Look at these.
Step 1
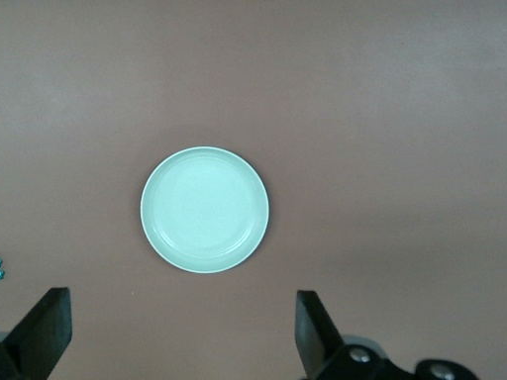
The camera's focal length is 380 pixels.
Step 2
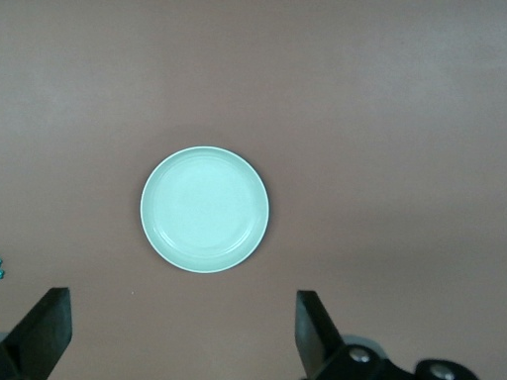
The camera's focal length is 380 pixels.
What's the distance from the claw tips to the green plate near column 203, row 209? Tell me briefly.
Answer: approx 45 cm
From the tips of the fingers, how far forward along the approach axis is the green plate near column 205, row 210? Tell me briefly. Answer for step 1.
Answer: 44 cm along the approach axis.
